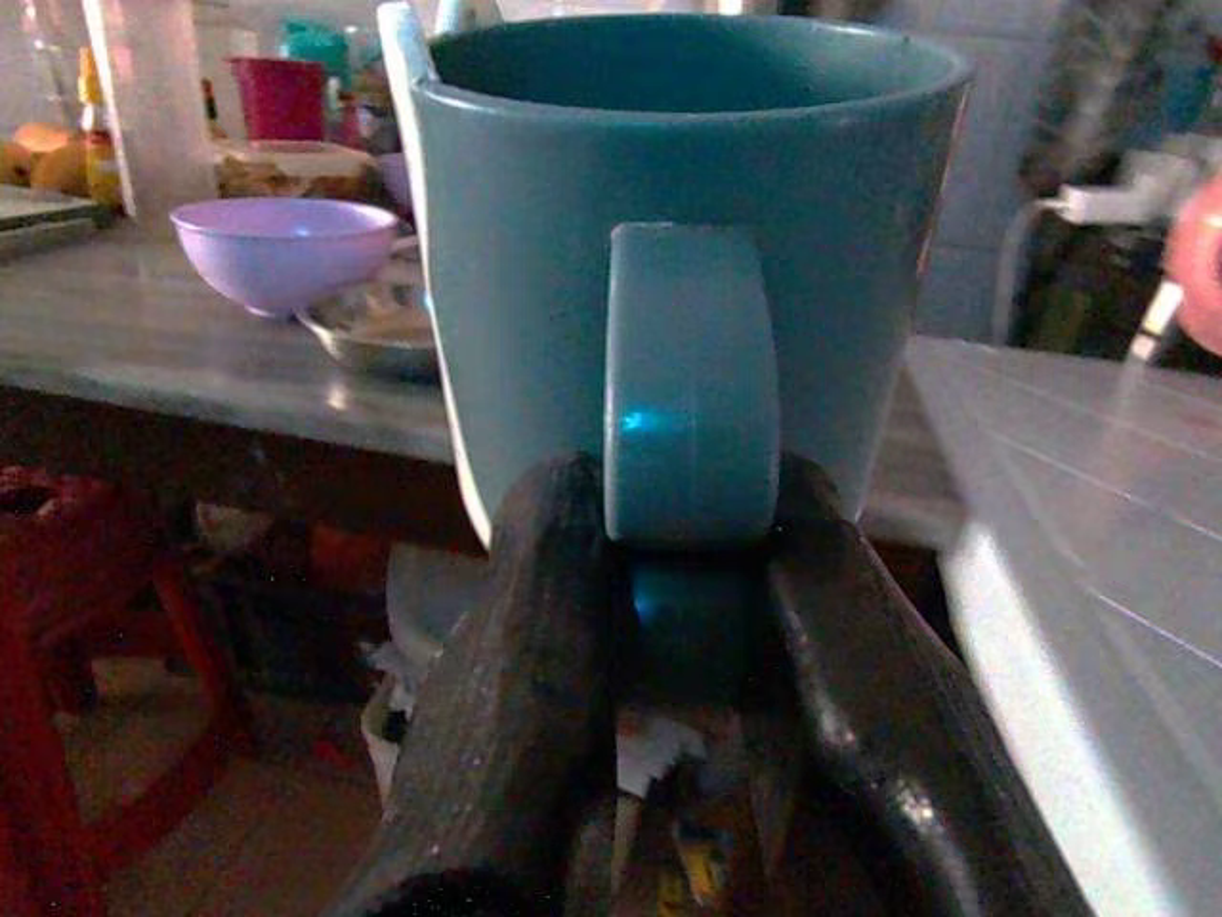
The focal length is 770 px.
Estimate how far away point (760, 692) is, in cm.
7.4
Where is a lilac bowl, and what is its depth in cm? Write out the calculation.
Position in the image: (270, 253)
Opposite edges: (188, 256), (388, 256)
Apparent size = 388 − 188 = 200 px
True size ≈ 13.8 cm
Distance from the camera = focal length × true size / apparent size = 770 × 13.8 / 200 = 53.1 cm
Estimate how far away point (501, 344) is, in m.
0.107
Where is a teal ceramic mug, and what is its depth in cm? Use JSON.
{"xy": [676, 209], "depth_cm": 8.7}
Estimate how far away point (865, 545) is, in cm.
7.4
